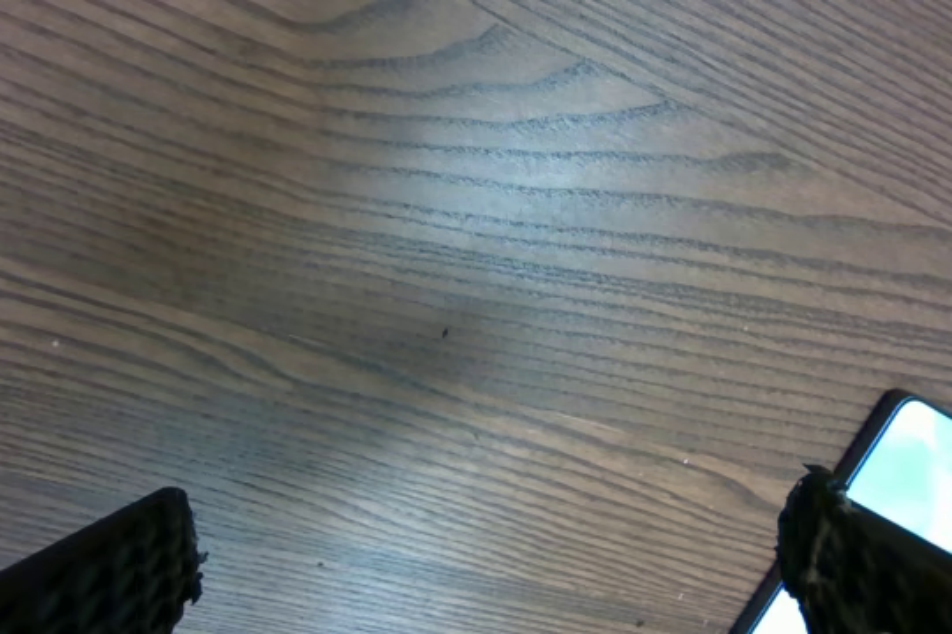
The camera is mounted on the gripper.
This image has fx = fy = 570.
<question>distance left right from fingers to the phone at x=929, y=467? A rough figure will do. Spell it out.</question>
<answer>one hundred ninety-six millimetres to the right</answer>
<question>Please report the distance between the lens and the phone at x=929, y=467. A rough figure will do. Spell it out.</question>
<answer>two hundred forty-three millimetres</answer>
